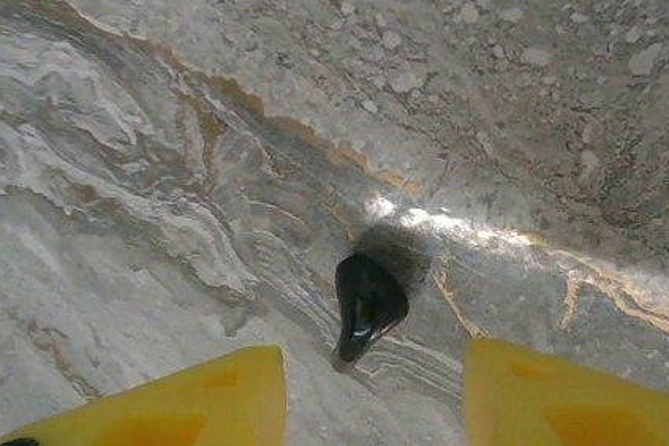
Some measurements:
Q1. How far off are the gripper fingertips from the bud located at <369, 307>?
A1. 0.025 m.

